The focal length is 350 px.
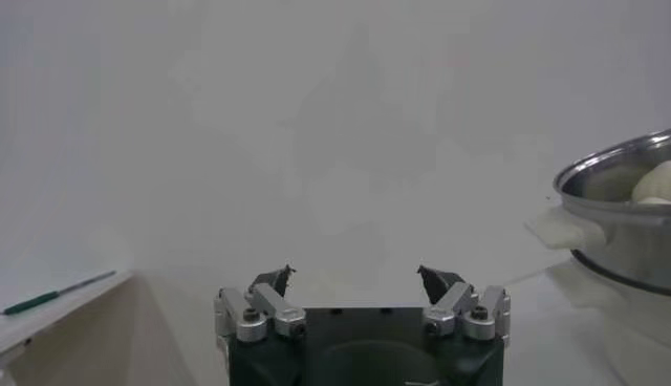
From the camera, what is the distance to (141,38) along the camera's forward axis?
1.817 ft

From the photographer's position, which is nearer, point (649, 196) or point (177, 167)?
point (649, 196)

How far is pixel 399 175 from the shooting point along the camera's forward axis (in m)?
0.596

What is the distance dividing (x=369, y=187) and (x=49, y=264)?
600 mm

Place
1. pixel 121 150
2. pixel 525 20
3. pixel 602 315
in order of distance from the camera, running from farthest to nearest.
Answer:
pixel 121 150 > pixel 525 20 > pixel 602 315

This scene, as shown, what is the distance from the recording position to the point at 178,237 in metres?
0.618

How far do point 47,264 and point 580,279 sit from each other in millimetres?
825

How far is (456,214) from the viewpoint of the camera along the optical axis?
611mm

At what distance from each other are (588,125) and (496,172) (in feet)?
0.552

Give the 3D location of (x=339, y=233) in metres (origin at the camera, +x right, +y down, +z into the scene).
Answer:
(0.003, 0.069, 0.618)

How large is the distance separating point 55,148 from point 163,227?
0.730 ft

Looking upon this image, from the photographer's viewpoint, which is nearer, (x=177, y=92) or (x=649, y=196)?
(x=649, y=196)

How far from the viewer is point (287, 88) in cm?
56.9

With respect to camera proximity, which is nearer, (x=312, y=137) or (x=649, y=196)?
(x=649, y=196)

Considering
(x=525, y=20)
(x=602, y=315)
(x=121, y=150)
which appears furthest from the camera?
(x=121, y=150)

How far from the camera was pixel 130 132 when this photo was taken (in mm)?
582

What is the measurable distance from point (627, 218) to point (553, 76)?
0.371m

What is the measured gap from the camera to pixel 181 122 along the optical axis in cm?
58.0

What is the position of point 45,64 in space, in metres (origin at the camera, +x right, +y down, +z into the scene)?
(-0.479, -0.213, 0.561)

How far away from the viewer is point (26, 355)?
660 mm

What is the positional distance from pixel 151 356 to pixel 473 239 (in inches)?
25.77

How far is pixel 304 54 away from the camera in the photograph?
558 mm

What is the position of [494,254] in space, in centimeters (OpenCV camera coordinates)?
(28.6, 10.9, 62.7)
